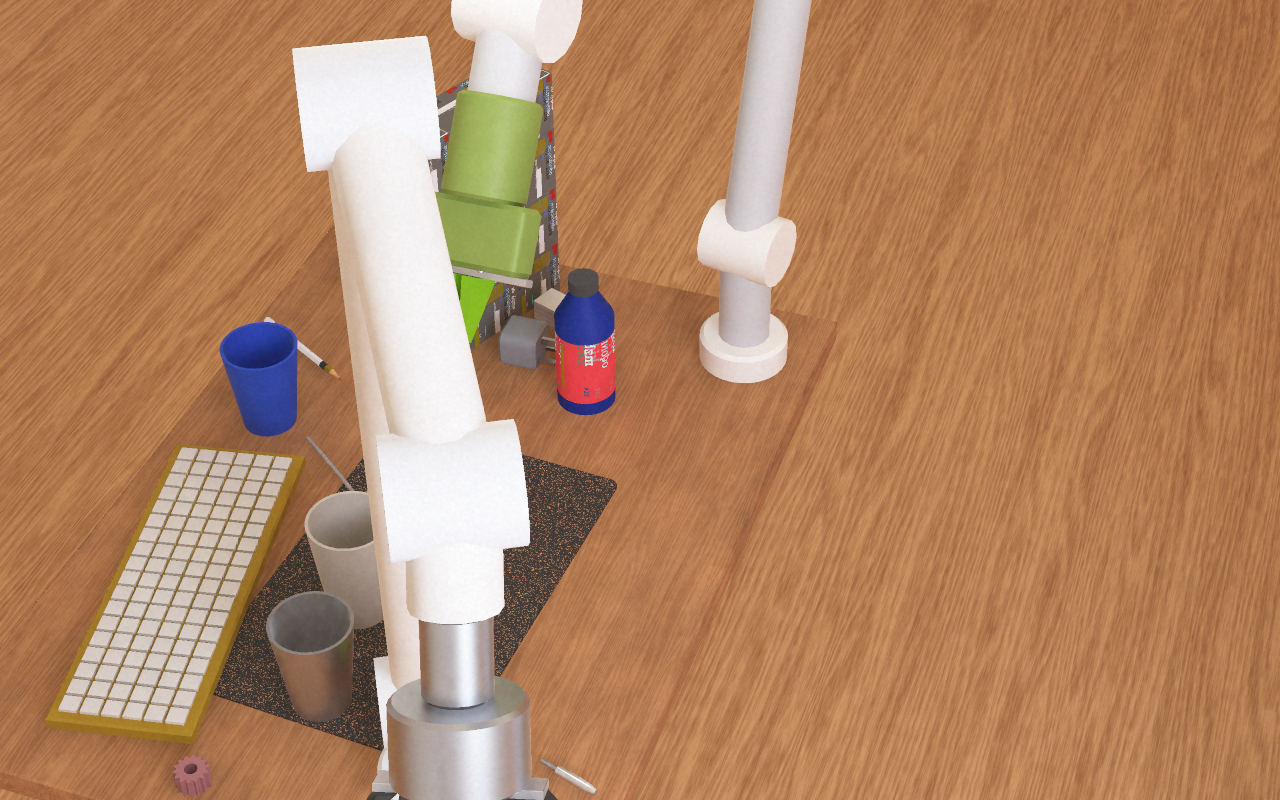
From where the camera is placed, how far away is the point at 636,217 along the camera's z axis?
3.60 metres

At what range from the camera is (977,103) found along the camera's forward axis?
3873 mm

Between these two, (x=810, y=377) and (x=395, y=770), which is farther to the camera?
(x=810, y=377)

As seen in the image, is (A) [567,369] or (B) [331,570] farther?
(A) [567,369]

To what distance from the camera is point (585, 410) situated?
2087 mm

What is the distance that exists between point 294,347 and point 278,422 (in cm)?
8.3

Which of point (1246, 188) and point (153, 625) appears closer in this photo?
point (153, 625)

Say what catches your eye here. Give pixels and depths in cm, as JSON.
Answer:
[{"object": "keyboard", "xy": [178, 596], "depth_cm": 187.9}, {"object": "cup", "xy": [346, 553], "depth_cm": 178.9}]

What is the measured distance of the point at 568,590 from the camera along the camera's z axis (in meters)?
1.91

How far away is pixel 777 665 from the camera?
281.0 cm

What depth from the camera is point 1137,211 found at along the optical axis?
11.834ft

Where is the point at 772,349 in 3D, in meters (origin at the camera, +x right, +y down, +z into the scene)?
(0.135, -0.051, 2.114)

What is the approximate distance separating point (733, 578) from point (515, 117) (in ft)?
4.81

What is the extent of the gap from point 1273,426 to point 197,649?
1.92 metres

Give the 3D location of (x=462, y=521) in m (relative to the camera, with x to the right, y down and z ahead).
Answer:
(-0.098, 0.067, 1.151)

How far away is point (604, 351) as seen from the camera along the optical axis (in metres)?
2.05

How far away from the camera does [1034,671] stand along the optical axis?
2799 mm

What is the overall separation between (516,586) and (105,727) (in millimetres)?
384
